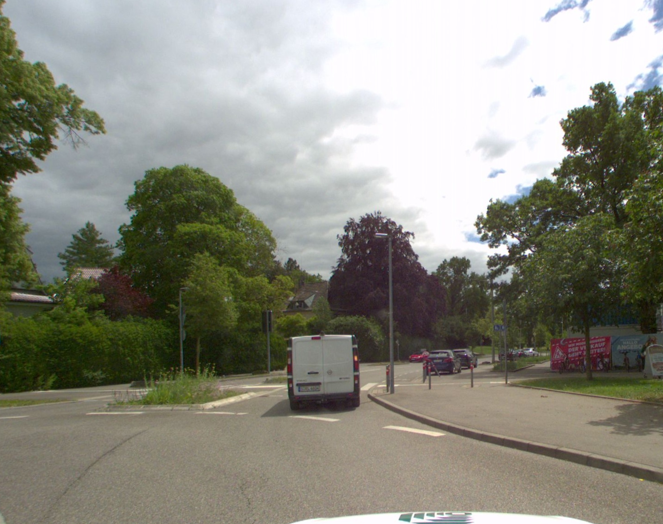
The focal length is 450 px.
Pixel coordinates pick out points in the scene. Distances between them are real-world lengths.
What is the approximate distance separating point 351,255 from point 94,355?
146ft

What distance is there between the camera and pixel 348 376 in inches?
439

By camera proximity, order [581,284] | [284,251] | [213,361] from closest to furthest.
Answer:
1. [581,284]
2. [213,361]
3. [284,251]

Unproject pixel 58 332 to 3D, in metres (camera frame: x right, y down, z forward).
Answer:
(-13.55, 3.81, 26.24)

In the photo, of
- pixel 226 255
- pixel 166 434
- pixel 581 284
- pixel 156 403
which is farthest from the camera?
pixel 226 255

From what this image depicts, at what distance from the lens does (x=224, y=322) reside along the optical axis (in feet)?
95.7

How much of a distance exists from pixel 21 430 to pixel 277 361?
28522 mm

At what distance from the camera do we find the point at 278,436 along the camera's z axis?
8054 mm

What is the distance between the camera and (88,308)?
100 ft

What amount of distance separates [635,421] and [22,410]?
17851 mm

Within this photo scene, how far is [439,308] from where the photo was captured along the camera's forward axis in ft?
225

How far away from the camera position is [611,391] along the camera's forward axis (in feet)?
33.0

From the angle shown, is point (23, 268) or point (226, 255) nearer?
point (23, 268)

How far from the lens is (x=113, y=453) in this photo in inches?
294

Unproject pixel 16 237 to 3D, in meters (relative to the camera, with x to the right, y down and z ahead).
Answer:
(-13.82, -0.76, 24.45)

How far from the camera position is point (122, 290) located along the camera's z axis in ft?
103

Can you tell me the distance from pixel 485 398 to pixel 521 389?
2.55m

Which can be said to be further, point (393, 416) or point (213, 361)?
point (213, 361)

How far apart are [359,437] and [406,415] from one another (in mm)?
2309

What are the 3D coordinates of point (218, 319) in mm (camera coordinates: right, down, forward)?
(-6572, 3563, 29023)

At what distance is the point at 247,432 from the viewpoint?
8820 mm

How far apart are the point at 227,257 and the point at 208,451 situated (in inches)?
1216

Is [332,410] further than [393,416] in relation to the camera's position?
Yes
